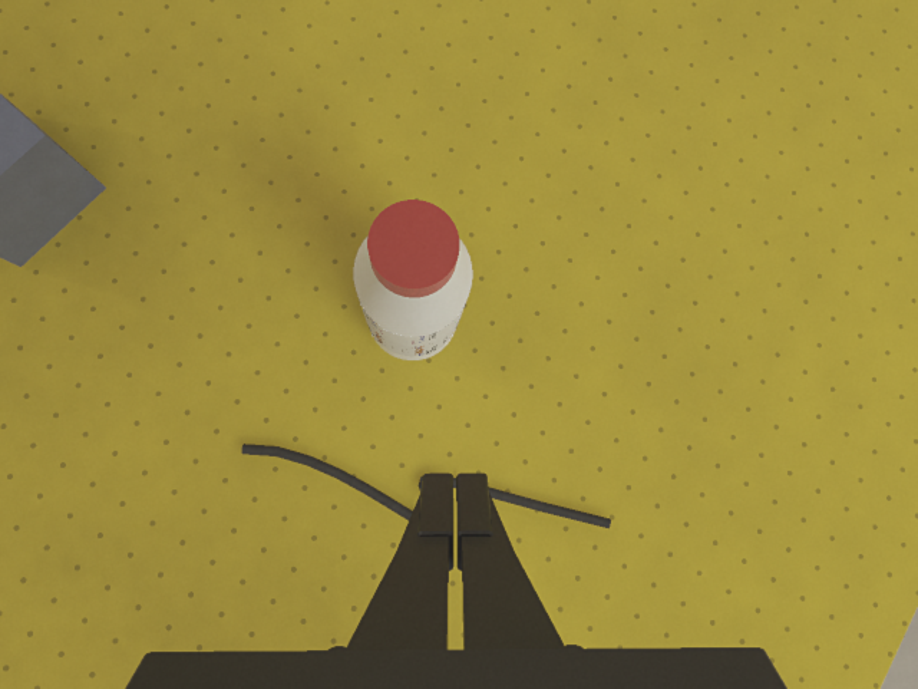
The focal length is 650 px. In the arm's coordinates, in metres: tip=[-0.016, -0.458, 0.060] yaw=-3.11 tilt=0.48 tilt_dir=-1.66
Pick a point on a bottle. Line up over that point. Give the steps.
Bottle: at (412, 279)
Where the gripper would land: (433, 469)
Error right in the picture ≈ -0.011 m
Error up in the picture ≈ 0.064 m
Picture right, in the arm's axes = (cos(yaw), sin(yaw)) = (cos(-3.11), sin(-3.11)) = (-1.000, -0.032)
Picture up, in the arm's axes = (-sin(yaw), cos(yaw)) = (0.032, -1.000)
Move = error right * picture right + error up * picture up = -0.011 * (-1.000, -0.032) + 0.064 * (0.032, -1.000) = (0.013, -0.064) m
New position = tip + move = (-0.016, -0.458) + (0.013, -0.064) = (-0.003, -0.522) m
Length of the move = sqrt(0.013^2 + (-0.064)^2) = 0.065 m
Lined up before the move (within 0.02 m)? 0.065 >= 0.02, so no
